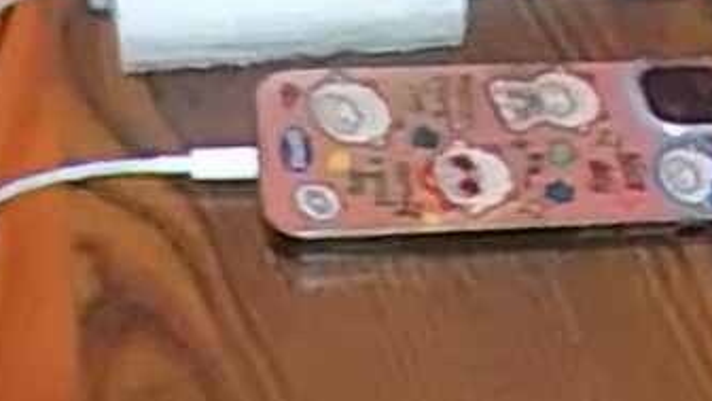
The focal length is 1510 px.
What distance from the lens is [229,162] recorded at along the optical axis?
408 millimetres

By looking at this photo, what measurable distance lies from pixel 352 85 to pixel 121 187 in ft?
0.224

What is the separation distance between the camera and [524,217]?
1.273 ft

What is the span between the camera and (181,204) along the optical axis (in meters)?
0.410

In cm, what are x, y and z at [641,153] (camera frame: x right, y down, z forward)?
(7.7, -1.3, 40.1)

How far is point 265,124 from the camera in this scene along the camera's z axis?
0.411m

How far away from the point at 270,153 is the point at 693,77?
120 millimetres

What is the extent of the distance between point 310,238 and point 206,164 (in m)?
0.038

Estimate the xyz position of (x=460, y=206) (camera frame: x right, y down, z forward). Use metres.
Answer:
(0.027, 0.002, 0.391)

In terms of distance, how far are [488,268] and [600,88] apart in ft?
0.222

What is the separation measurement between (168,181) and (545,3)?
0.453 ft

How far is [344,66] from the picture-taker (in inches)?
16.78

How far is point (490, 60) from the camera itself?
0.427 metres

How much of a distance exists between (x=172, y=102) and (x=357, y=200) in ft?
0.270

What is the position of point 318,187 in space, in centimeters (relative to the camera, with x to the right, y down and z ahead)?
(-1.0, -0.3, 39.8)

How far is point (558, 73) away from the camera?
0.421 meters

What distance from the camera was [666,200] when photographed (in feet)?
1.283

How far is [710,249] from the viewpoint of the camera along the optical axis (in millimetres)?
389
